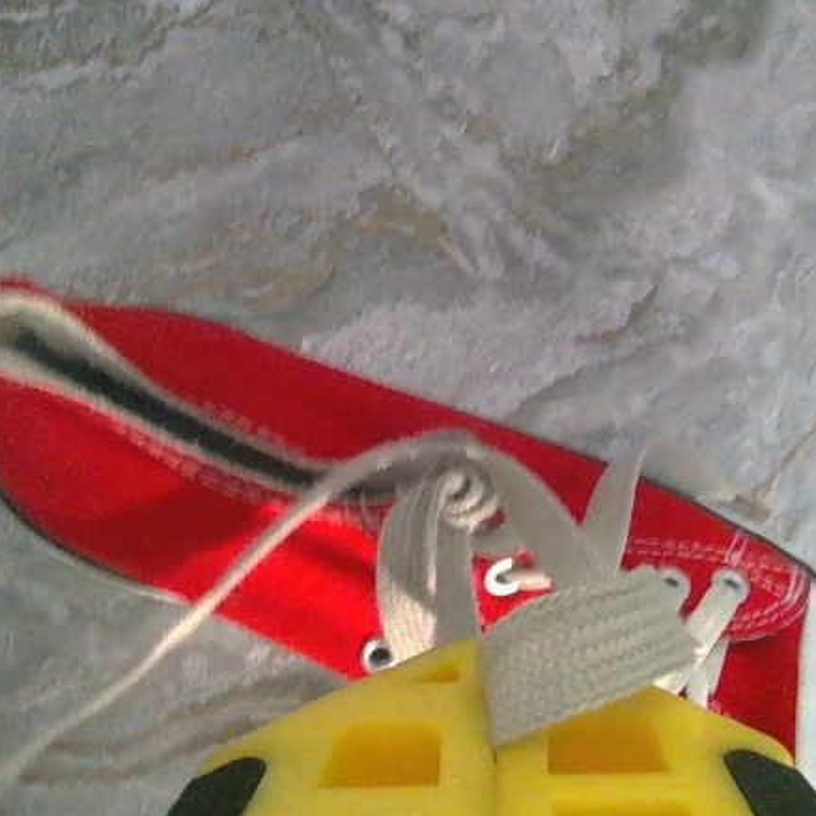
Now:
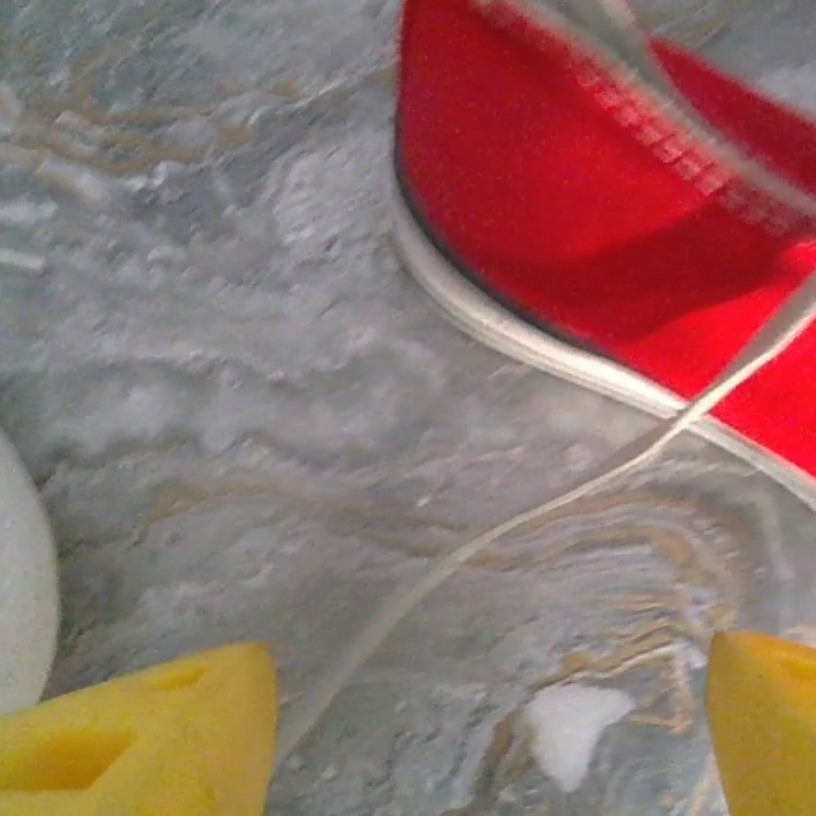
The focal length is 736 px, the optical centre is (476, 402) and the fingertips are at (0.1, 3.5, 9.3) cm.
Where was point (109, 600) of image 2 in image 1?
out of view
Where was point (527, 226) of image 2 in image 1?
[70, 504]
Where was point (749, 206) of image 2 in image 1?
[223, 484]
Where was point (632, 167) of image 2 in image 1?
[129, 462]
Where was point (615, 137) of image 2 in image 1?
[110, 442]
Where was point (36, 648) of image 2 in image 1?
out of view
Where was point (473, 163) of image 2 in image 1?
[19, 459]
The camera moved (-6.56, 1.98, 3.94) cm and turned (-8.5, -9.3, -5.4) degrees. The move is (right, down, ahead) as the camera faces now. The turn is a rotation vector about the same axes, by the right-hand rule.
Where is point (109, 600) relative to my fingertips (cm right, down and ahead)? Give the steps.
In image 1: out of view, so can't triangulate
Estimated depth ≈ 13.7 cm
Right of the camera = (x - centre x) · depth / focal length = (109 - 476) · 13.7 / 736 = -6.8 cm
Down from the camera = (y - centre y) · depth / focal length = (600 - 402) · 13.7 / 736 = 3.7 cm
From the fingertips = (right, down, depth) - fingertips = (-6.8, 3.7, 13.7) - (0.1, 3.5, 9.3) = (-6.9, 0.2, 4.4) cm
Between the fingers? no
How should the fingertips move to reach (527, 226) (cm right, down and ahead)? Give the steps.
In image 1: (70, 504)
Lens distortion: small
With the camera's turn undone = (70, 504) rotated by (8.5, 9.3, 5.4) degrees = (214, 361)
Disparity in x = 214 - 527 = -313 px
Pixels from centre = 214 - 476 = -262 px
Depth = (focal length · move right - pixels from centre · move ahead) / disparity = (736 · (-6.56) - (-262) · 3.94) / (-313) = (-4828.16 - (-1032.28)) / (-313) = -3795.88 / (-313) = 12.1 cm
Right of the camera = (x - centre x) · depth / focal length = (527 - 476) · 12.1 / 736 = 0.8 cm
Down from the camera = (y - centre y) · depth / focal length = (226 - 402) · 12.1 / 736 = -2.9 cm
From the fingertips = (right, down, depth) - fingertips = (0.8, -2.9, 12.1) - (0.1, 3.5, 9.3) = (0.7, -6.4, 2.8) cm
Between the fingers? no
